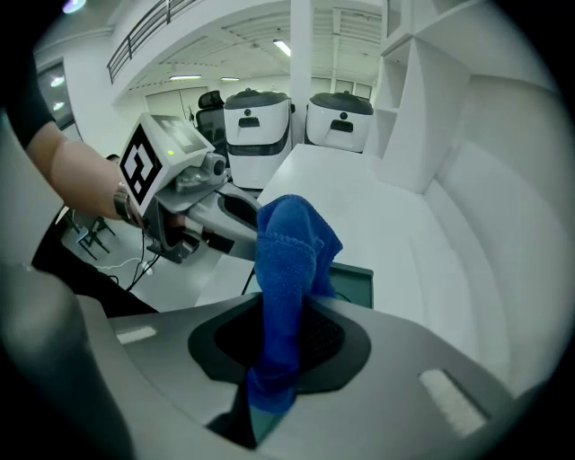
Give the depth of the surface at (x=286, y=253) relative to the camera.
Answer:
9 cm
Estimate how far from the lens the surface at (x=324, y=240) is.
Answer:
11 cm
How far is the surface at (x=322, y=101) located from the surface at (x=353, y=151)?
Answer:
44 cm
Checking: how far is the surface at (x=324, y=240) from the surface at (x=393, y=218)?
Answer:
33 cm
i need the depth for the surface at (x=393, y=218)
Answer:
31 cm
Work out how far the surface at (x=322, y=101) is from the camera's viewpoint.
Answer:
75 cm
